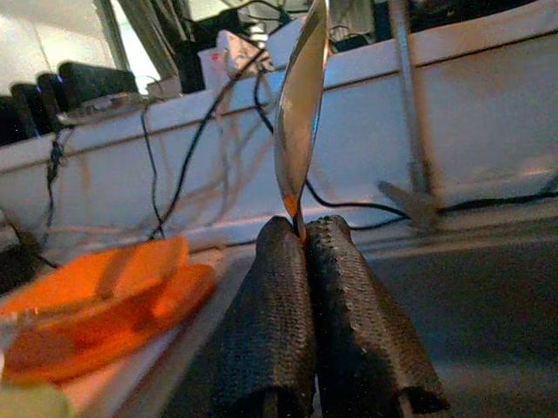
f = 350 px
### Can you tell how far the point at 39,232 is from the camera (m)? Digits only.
0.629

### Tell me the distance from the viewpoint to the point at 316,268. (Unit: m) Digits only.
0.078

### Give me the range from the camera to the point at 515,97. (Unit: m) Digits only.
0.411

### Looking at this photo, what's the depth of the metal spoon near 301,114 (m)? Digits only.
0.100

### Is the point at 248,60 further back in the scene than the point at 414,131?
yes

